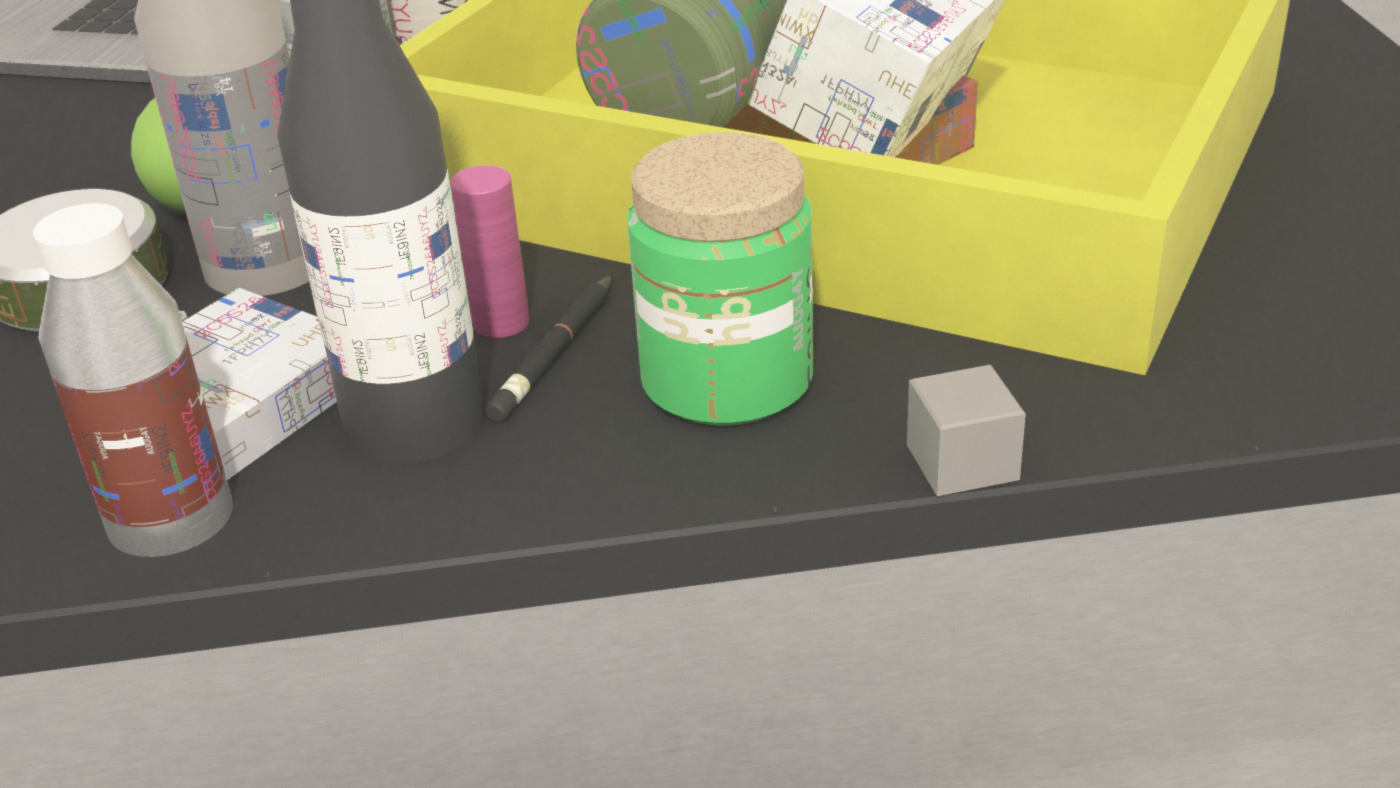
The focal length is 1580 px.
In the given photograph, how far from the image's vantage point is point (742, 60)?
734mm

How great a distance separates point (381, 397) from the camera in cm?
62.9

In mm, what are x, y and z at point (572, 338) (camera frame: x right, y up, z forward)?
(-58, 25, 713)

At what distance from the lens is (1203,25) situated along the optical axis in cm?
87.2

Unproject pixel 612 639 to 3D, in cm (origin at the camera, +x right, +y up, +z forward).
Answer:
(-8.7, -24.4, 157.0)

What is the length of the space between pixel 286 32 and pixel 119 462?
342 millimetres

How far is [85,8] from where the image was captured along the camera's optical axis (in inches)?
41.29

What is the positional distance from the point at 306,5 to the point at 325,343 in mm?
141

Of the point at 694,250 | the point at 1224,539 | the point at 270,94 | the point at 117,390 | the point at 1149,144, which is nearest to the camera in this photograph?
the point at 117,390

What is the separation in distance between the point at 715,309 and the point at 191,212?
28.3 cm

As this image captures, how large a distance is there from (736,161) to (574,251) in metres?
0.173

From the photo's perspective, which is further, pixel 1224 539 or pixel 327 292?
pixel 1224 539

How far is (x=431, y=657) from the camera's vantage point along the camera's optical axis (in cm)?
156.2

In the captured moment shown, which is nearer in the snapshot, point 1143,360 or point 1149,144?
point 1143,360

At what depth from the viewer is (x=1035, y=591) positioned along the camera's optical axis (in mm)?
1597

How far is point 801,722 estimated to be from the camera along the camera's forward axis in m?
1.469

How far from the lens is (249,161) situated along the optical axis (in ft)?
2.370
